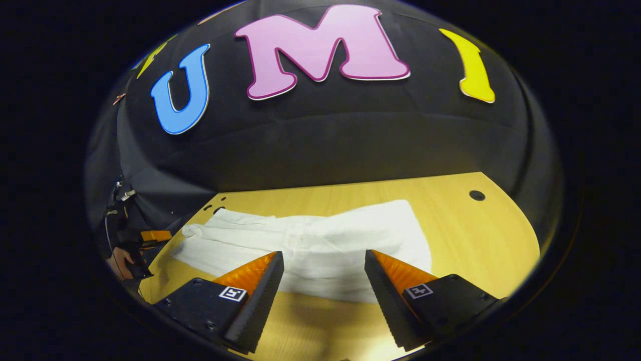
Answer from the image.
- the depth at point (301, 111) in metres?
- It's 0.340 m away.
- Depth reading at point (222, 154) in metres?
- 0.454 m.
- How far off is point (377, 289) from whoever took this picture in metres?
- Roughly 0.094 m.
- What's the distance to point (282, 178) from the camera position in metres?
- 0.522 m from the camera.
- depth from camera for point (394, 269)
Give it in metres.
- It's about 0.099 m away.
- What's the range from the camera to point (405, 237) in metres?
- That's 0.276 m.
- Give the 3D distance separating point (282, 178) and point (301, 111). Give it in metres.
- ~0.265 m
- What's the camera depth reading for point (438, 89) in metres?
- That's 0.245 m.
